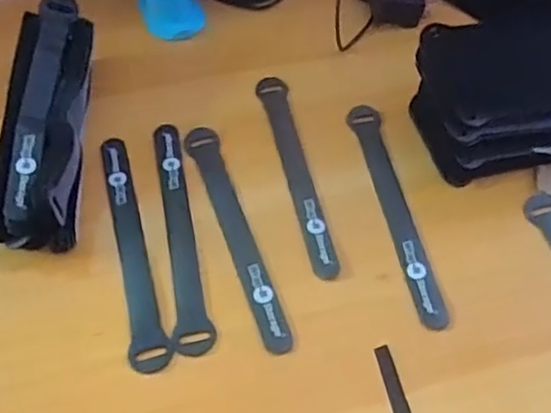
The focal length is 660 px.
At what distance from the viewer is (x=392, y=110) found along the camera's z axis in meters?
0.558

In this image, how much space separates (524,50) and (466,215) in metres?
0.330

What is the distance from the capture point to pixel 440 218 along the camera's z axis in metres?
0.489

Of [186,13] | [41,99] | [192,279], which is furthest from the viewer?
[186,13]

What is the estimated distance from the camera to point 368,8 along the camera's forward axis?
0.666 metres

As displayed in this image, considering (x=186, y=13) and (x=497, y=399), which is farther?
(x=186, y=13)

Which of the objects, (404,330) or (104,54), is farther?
(104,54)

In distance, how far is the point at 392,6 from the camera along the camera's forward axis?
0.631 meters

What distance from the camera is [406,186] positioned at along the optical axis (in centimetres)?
51.6

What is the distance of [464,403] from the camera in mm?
413

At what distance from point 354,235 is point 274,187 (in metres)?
0.075

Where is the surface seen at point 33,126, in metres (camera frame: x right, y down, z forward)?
(-0.181, -0.061, 0.508)

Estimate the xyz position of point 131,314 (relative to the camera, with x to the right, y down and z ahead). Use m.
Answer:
(-0.096, 0.072, 0.454)

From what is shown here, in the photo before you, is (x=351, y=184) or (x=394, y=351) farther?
(x=351, y=184)

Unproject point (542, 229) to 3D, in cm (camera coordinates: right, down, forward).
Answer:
(19.8, 1.7, 48.1)

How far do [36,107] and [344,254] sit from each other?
0.261 m

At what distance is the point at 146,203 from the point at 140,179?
0.026 metres

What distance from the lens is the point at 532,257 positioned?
0.466m

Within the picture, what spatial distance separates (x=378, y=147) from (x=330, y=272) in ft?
0.416

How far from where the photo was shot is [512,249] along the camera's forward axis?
0.471 m

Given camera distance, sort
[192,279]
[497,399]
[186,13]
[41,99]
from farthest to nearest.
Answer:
[186,13], [41,99], [192,279], [497,399]

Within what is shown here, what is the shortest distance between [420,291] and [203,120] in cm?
23.9

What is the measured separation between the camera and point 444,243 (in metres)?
0.478
